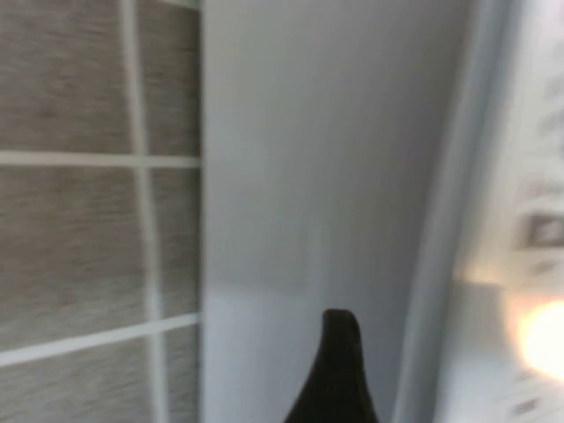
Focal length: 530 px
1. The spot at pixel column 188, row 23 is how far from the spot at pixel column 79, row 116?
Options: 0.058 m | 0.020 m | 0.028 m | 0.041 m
0.041 m
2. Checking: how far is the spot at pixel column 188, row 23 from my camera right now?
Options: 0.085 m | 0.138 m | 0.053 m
0.138 m
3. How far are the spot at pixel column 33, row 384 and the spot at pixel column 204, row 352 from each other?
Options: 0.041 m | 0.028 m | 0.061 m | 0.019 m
0.041 m
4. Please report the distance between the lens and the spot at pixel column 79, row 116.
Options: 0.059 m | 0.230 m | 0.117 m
0.117 m
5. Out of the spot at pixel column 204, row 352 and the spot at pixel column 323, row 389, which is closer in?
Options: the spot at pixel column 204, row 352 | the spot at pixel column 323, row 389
the spot at pixel column 323, row 389
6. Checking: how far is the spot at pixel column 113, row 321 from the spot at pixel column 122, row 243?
0.017 m
